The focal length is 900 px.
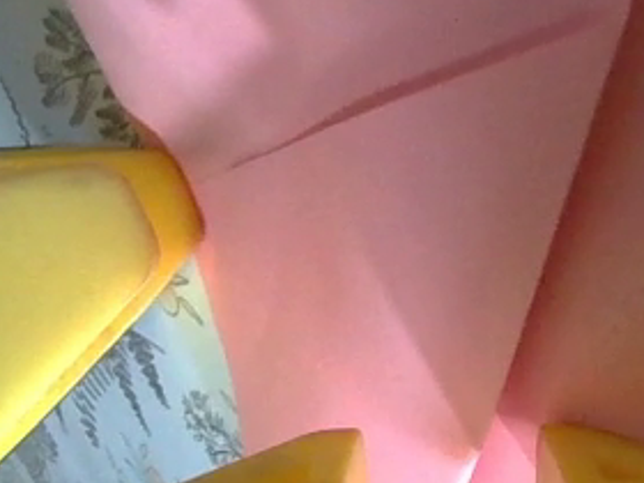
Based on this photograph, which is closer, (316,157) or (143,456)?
(316,157)

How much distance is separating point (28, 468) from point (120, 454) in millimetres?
112

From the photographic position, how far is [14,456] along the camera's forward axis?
1.099ft

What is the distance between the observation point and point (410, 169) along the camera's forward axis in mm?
92

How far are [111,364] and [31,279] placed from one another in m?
0.099

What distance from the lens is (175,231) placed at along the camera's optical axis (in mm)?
128

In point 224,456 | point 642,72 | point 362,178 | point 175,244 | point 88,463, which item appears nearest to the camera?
point 642,72

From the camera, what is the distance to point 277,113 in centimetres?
10.8

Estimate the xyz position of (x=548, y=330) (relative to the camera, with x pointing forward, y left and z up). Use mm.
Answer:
(87, -22, -9)

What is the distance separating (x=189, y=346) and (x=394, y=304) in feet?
0.221

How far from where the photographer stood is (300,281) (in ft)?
0.392

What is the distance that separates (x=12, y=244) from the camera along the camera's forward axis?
10.5 cm

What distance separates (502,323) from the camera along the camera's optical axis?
0.091m

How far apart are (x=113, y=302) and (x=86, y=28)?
0.050 m

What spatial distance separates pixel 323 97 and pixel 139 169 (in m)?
0.037

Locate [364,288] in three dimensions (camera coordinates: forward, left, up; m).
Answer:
(0.108, -0.005, -0.005)

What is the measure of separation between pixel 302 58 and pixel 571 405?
0.152ft

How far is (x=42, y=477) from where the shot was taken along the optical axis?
310 mm

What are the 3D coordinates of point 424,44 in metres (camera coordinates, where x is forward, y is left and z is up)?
(0.083, -0.010, 0.018)

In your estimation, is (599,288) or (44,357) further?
(44,357)

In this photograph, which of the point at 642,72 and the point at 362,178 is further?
the point at 362,178

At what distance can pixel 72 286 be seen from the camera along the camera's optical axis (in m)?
0.109

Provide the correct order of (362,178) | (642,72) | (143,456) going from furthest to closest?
(143,456)
(362,178)
(642,72)
